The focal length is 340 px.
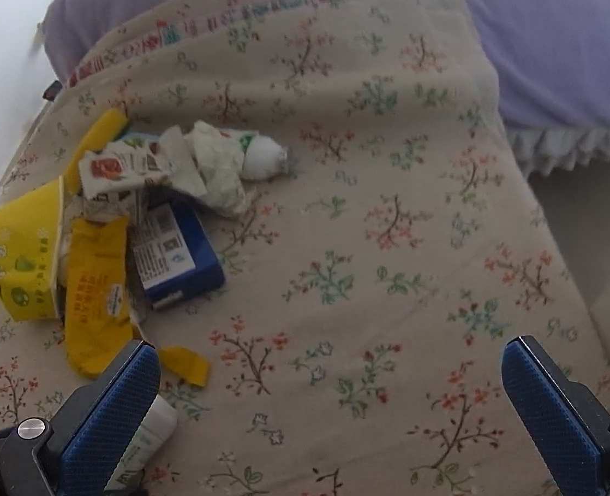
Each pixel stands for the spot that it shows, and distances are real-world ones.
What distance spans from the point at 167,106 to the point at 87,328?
21.0cm

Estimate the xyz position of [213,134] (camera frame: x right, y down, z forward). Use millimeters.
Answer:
(-76, -90, 268)

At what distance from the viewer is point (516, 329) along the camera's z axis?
0.184 m

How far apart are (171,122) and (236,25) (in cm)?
10.8

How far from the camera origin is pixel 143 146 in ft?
0.793

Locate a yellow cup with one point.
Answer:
[25,255]

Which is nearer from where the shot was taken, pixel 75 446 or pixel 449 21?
pixel 75 446

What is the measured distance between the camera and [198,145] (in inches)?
10.19

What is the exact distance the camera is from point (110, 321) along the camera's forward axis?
0.196m

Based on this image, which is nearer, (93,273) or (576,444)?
(576,444)

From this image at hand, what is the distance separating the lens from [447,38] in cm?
27.3

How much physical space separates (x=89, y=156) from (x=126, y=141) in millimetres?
37

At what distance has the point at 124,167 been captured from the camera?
0.221 metres

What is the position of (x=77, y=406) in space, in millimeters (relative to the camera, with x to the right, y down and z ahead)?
(-58, 40, 69)

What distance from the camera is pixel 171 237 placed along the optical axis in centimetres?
23.7

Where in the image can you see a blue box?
[178,255]

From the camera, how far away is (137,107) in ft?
0.966

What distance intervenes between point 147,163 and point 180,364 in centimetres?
14.0

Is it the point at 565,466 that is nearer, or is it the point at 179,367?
the point at 565,466
